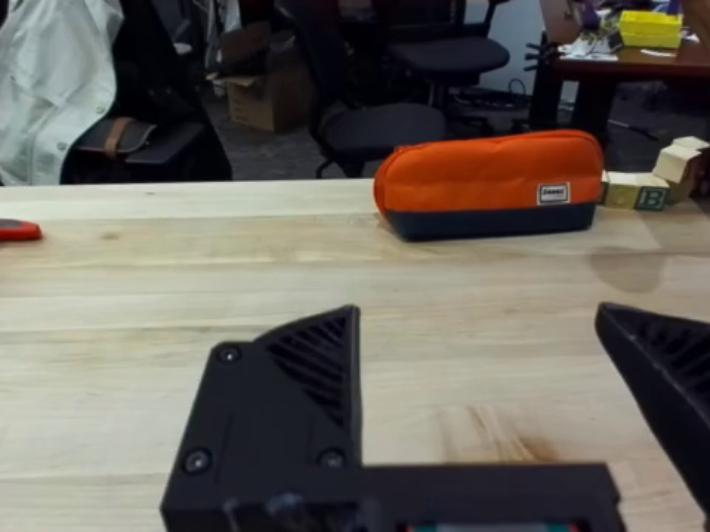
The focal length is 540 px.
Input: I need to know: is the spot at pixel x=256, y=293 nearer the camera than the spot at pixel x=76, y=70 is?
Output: Yes
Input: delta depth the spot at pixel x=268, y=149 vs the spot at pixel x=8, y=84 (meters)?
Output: 1.462
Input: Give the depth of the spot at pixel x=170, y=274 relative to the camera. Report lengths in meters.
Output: 0.508
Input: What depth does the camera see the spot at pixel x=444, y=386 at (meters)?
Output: 0.393
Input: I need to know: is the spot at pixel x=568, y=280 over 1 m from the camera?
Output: No
